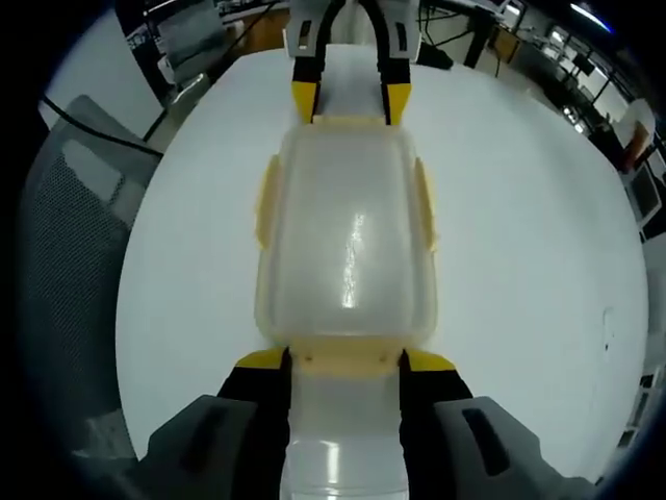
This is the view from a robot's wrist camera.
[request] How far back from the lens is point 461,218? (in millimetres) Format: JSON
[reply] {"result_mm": 147}
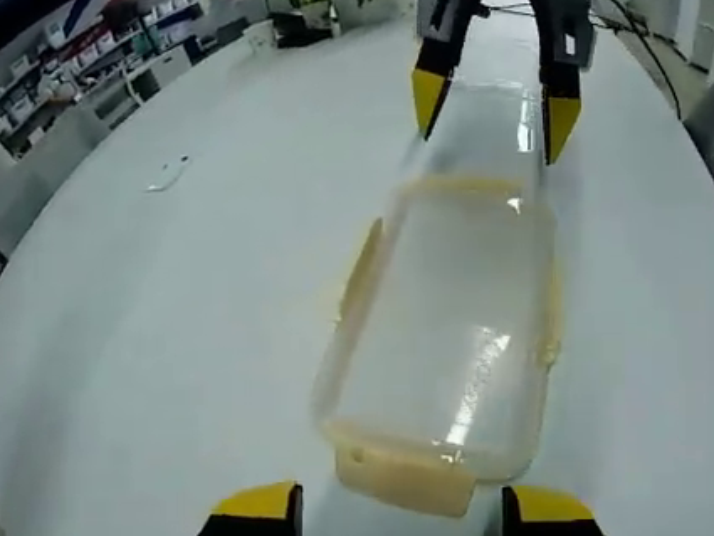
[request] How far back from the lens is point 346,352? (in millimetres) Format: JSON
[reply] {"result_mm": 185}
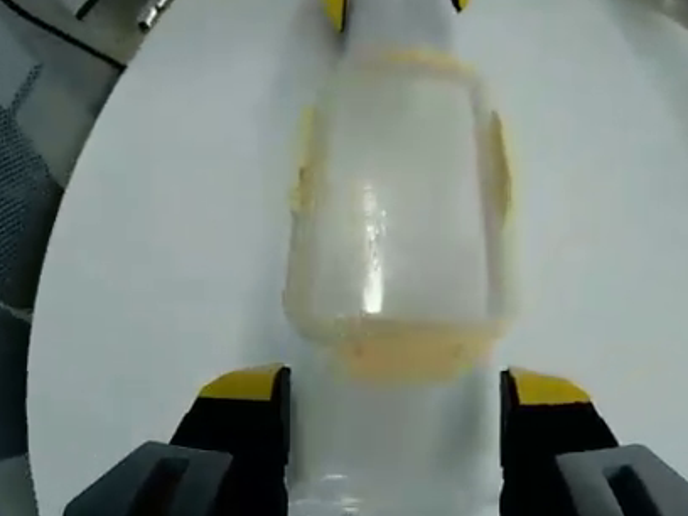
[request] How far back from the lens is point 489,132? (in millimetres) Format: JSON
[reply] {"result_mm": 193}
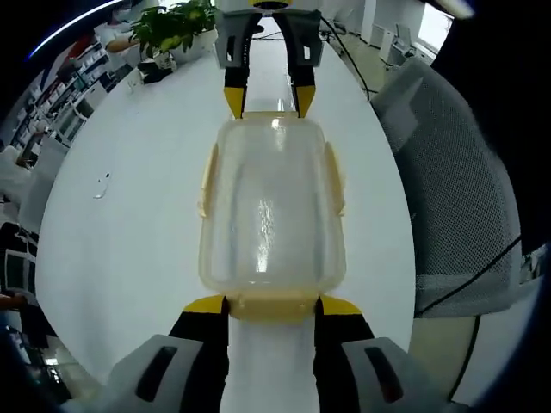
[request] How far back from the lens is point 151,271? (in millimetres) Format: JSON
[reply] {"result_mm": 207}
